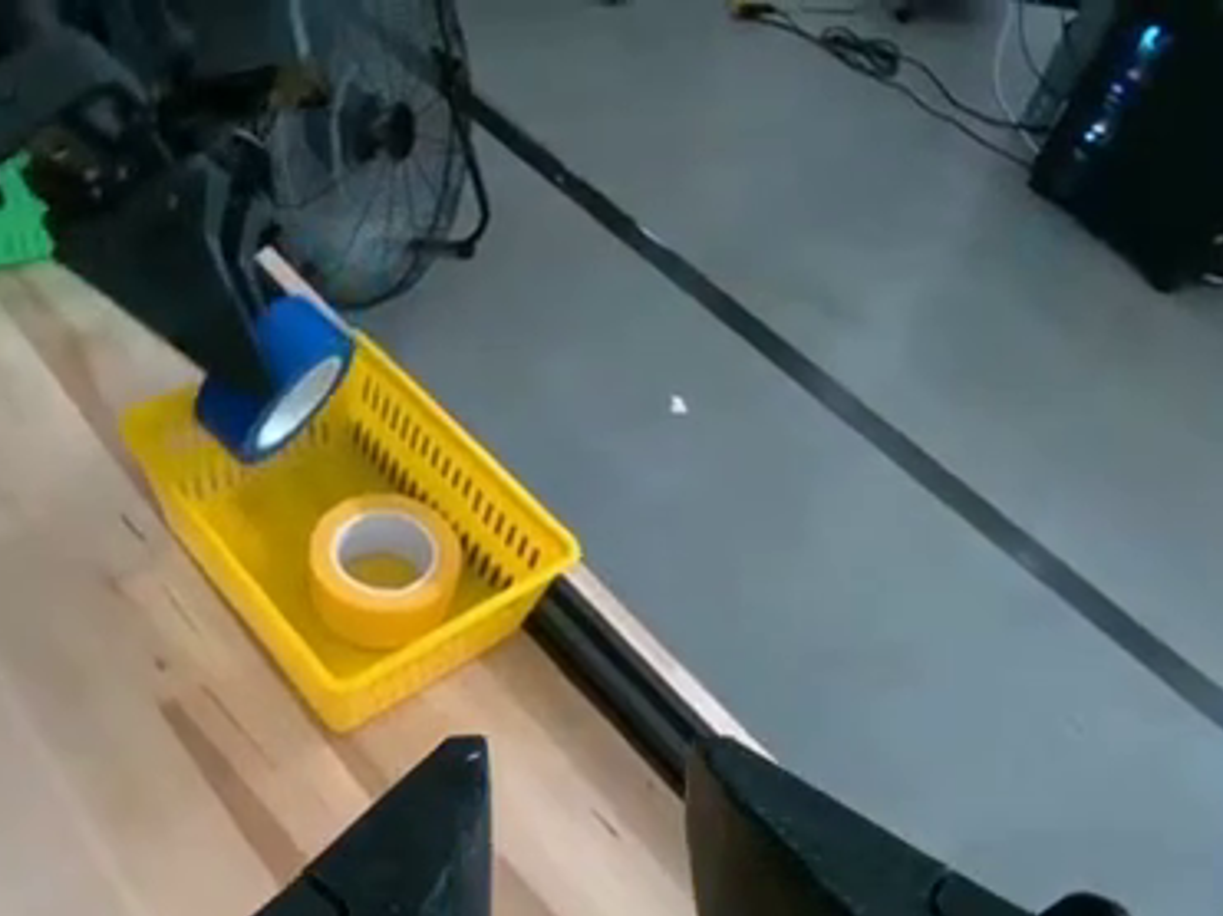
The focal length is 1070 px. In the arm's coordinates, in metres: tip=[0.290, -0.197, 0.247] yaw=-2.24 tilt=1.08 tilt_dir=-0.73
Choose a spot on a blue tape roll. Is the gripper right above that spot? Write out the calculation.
Blue tape roll: pixel (308, 347)
Where the gripper would land: below the image
Offset right in the image ~ -0.065 m
Offset up in the image ~ 0.269 m
Image right, in the arm's axes = (cos(yaw), sin(yaw)) = (cos(-2.24), sin(-2.24)) = (-0.620, -0.784)
Image up, in the arm's axes = (-sin(yaw), cos(yaw)) = (0.784, -0.620)
Move = offset right * image right + offset up * image up = -0.065 * (-0.620, -0.784) + 0.269 * (0.784, -0.620) = (0.251, -0.116) m
New position = tip + move = (0.290, -0.197) + (0.251, -0.116) = (0.541, -0.313) m
Distance to move = sqrt(0.251**2 + (-0.116)**2) = 0.277 m
Lined up (within 0.02 m)? 0.277 >= 0.02, so no
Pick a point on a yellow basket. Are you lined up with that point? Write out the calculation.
Yellow basket: pixel (384, 446)
Where the gripper would land: below the image
Offset right in the image ~ -0.037 m
Offset up in the image ~ 0.296 m
Image right, in the arm's axes = (cos(yaw), sin(yaw)) = (cos(-2.24), sin(-2.24)) = (-0.620, -0.784)
Image up, in the arm's axes = (-sin(yaw), cos(yaw)) = (0.784, -0.620)
Move = offset right * image right + offset up * image up = -0.037 * (-0.620, -0.784) + 0.296 * (0.784, -0.620) = (0.255, -0.155) m
New position = tip + move = (0.290, -0.197) + (0.255, -0.155) = (0.545, -0.352) m
Distance to move = sqrt(0.255**2 + (-0.155)**2) = 0.298 m
Lined up (within 0.02 m)? 0.298 >= 0.02, so no
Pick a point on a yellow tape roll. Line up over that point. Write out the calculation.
Yellow tape roll: pixel (384, 538)
Where the gripper would land: below the image
Offset right in the image ~ -0.032 m
Offset up in the image ~ 0.247 m
Image right, in the arm's axes = (cos(yaw), sin(yaw)) = (cos(-2.24), sin(-2.24)) = (-0.620, -0.784)
Image up, in the arm's axes = (-sin(yaw), cos(yaw)) = (0.784, -0.620)
Move = offset right * image right + offset up * image up = -0.032 * (-0.620, -0.784) + 0.247 * (0.784, -0.620) = (0.213, -0.128) m
New position = tip + move = (0.290, -0.197) + (0.213, -0.128) = (0.503, -0.325) m
Distance to move = sqrt(0.213**2 + (-0.128)**2) = 0.249 m
Lined up before the move (within 0.02 m)? 0.249 >= 0.02, so no
